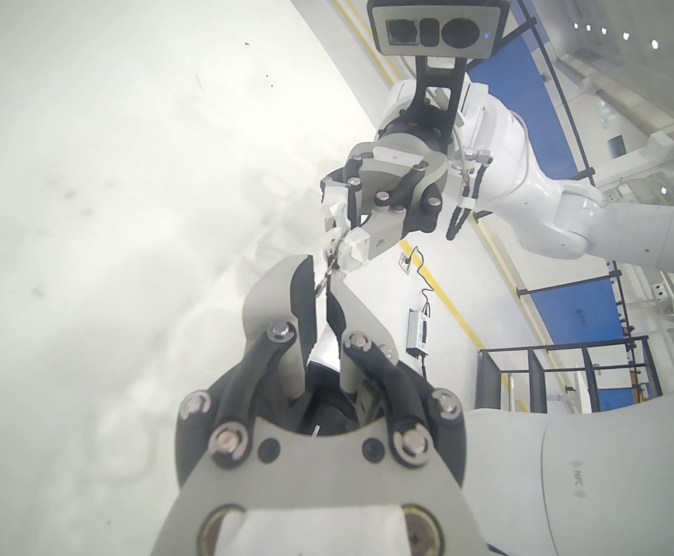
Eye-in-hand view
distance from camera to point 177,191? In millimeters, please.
234 millimeters

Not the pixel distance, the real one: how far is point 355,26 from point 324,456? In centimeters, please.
337.9 centimeters

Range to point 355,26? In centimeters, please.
231.6 centimeters

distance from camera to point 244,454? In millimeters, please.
59 millimeters

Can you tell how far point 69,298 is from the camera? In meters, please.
0.166 meters

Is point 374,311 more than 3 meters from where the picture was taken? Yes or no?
no

